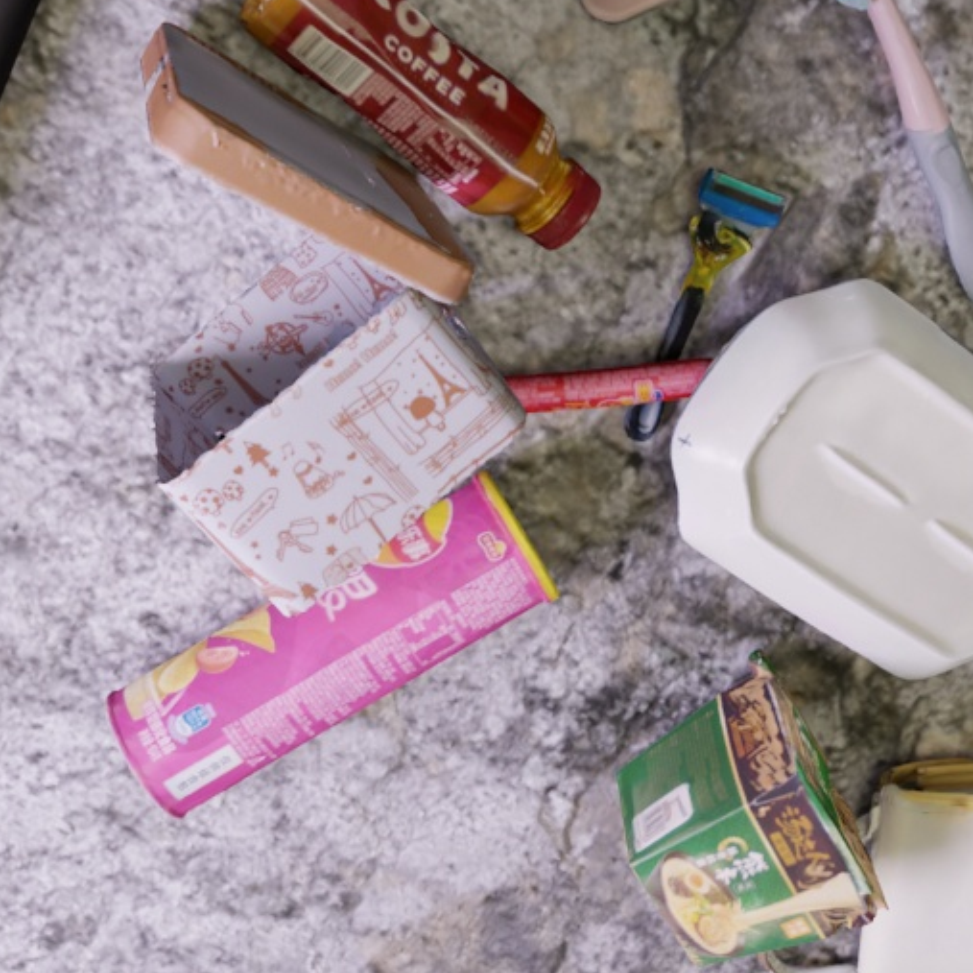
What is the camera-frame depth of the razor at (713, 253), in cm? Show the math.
Edge pixels: (744, 180), (642, 442)
Actual size parallel to the image plane ≈ 13.7 cm
Apparent size = √((744 - 642)² + (442 - 180)²) = 281 px
Focal length ≈ 1760 px
Depth = focal length × actual size / apparent size = 1760 × 13.7 / 281 = 85.8 cm
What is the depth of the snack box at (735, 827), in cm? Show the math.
Edge pixels: (703, 705), (825, 939)
Actual size parallel to the image plane ≈ 13.6 cm
Apparent size = √((825 - 703)² + (939 - 705)²) = 264 px
Depth = focal length × actual size / apparent size = 1760 × 13.6 / 264 = 90.7 cm
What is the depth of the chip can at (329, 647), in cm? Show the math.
Edge pixels: (128, 764), (523, 532)
Actual size parallel to the image plane ≈ 21.8 cm
Apparent size = √((523 - 128)² + (764 - 532)²) = 458 px
Depth = focal length × actual size / apparent size = 1760 × 21.8 / 458 = 83.8 cm
